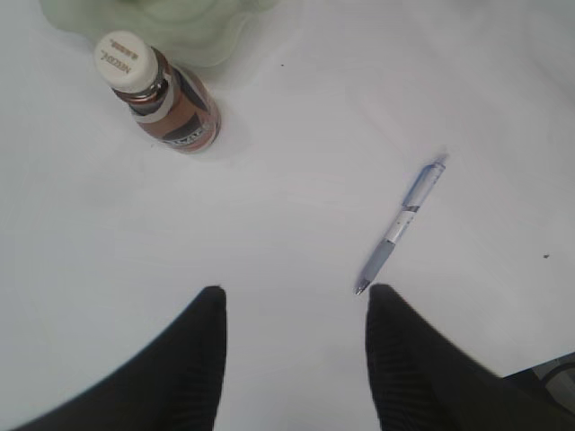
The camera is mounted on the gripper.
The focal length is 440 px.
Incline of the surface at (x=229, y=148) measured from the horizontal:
0°
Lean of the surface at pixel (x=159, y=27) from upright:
85°
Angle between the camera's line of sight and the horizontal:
88°
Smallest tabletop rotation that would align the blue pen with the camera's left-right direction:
57°
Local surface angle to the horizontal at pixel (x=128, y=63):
8°
